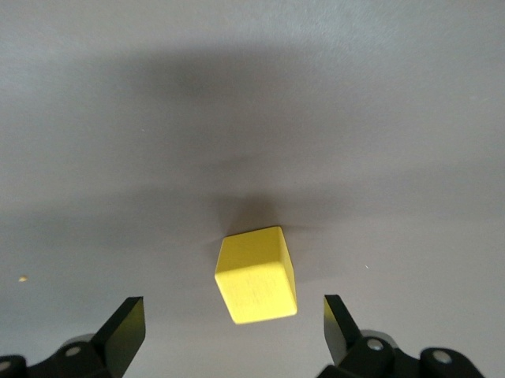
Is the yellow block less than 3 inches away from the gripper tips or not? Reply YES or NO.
YES
